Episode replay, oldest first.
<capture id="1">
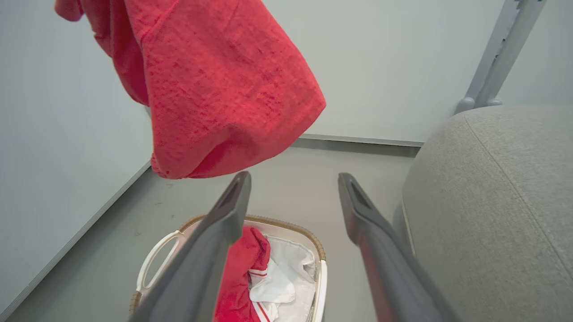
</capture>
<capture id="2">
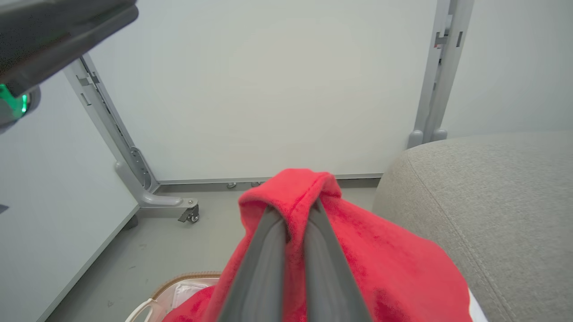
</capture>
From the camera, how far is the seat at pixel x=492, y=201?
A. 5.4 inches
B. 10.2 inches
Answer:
B
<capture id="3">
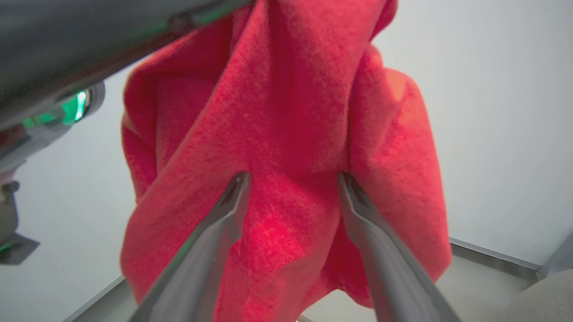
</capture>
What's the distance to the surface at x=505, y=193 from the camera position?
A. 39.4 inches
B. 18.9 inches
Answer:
B
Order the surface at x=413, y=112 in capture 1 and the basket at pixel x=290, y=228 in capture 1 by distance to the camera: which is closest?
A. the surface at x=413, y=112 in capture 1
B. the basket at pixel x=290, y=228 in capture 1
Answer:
B
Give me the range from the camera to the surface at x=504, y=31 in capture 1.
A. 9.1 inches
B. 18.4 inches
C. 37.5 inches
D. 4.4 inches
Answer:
B
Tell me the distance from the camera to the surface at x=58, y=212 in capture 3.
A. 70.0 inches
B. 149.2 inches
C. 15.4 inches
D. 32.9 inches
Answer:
C
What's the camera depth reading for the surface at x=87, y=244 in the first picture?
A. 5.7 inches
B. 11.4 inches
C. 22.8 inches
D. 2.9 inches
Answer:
C
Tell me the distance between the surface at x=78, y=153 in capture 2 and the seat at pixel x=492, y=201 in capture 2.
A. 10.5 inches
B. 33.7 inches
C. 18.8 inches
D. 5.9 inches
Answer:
B
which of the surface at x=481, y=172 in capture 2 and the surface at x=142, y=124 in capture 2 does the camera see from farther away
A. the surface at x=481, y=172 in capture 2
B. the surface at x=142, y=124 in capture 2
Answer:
B
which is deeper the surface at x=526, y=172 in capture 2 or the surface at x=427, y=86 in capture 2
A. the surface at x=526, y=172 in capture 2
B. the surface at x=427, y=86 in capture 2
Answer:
B
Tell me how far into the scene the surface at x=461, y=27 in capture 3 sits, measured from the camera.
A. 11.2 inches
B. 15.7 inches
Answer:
B
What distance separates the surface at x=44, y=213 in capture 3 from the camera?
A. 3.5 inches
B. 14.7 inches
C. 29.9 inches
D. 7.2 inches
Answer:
B
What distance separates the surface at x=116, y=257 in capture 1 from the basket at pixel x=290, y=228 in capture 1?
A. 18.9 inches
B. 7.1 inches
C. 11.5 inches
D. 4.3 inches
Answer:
A
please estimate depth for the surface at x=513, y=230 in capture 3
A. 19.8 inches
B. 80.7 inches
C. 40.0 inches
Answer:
A
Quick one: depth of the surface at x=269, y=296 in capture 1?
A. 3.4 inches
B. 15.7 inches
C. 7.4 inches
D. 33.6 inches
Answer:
B
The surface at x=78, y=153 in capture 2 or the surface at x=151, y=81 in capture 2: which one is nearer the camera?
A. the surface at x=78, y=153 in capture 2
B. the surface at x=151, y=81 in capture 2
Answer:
A
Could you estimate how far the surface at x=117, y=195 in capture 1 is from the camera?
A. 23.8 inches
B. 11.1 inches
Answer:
A
